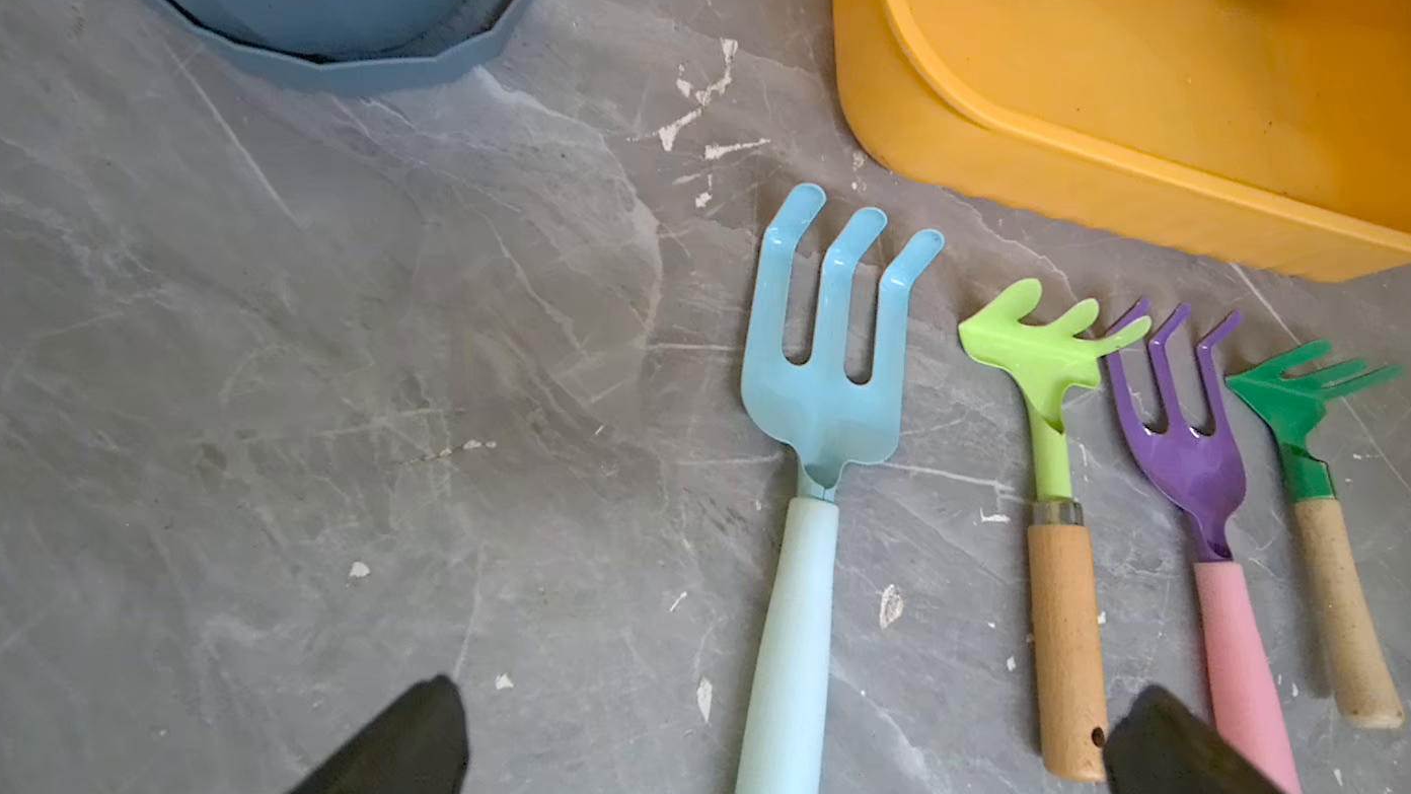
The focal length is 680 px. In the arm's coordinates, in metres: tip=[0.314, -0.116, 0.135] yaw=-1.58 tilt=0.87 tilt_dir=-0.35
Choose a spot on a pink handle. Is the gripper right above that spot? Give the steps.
Pink handle: pixel (1246, 700)
Where the gripper would land: (620, 650)
Gap right in the picture ≈ 0.243 m
Gap up in the picture ≈ -0.024 m
Picture right, in the arm's axes = (cos(yaw), sin(yaw)) = (cos(-1.58), sin(-1.58)) = (-0.009, -1.000)
Picture up, in the arm's axes = (-sin(yaw), cos(yaw)) = (1.000, -0.009)
Move = gap right · picture right + gap up · picture up = 0.243 · (-0.009, -1.000) + (-0.024) · (1.000, -0.009) = (-0.026, -0.243) m
New position = tip + move = (0.314, -0.116) + (-0.026, -0.243) = (0.288, -0.359) m
Length of the move = √((-0.026)² + (-0.243)²) = 0.244 m
Lined up (within 0.02 m)? 0.244 ≥ 0.02, so no
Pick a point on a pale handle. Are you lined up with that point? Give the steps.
Pale handle: pixel (1360, 674)
Where the gripper would land: (620, 650)
Gap right in the picture ≈ 0.307 m
Gap up in the picture ≈ -0.017 m
Picture right, in the arm's axes = (cos(yaw), sin(yaw)) = (cos(-1.58), sin(-1.58)) = (-0.009, -1.000)
Picture up, in the arm's axes = (-sin(yaw), cos(yaw)) = (1.000, -0.009)
Move = gap right · picture right + gap up · picture up = 0.307 · (-0.009, -1.000) + (-0.017) · (1.000, -0.009) = (-0.020, -0.307) m
New position = tip + move = (0.314, -0.116) + (-0.020, -0.307) = (0.294, -0.423) m
Length of the move = √((-0.020)² + (-0.307)²) = 0.308 m
Lined up (within 0.02 m)? 0.308 ≥ 0.02, so no
